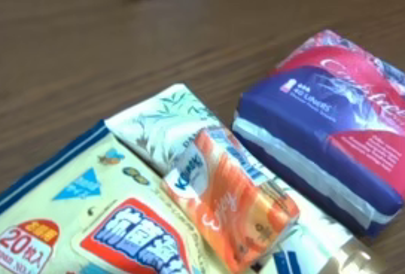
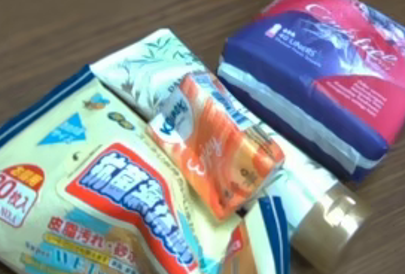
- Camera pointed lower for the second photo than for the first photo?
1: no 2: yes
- 2
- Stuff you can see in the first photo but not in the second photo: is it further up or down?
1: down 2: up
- 2
